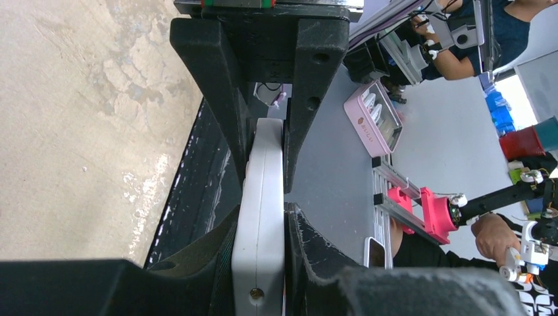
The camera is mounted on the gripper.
Input: Give me the direct distance from point (162, 75) to point (261, 196). I need it in millimetres. Format: JSON
Output: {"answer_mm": 354}
Input: does the camera sit more than 1000 millimeters from point (162, 75)
Format: JSON
Output: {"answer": false}
Input: Work out how far point (227, 99) is from the camera's viewpoint. I need it in millimetres. Format: JSON
Output: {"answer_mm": 144}
Input: Compute the depth of point (526, 143) in camera coordinates. I need it in millimetres. Format: JSON
Output: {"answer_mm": 2189}
Input: Now determine: point (47, 141) or point (274, 85), which is farther from the camera? Format: JSON
Output: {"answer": "point (274, 85)"}
Input: Taking 30 millimeters as the threshold, is point (222, 274) beyond it from the camera? Format: JSON
Output: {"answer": true}
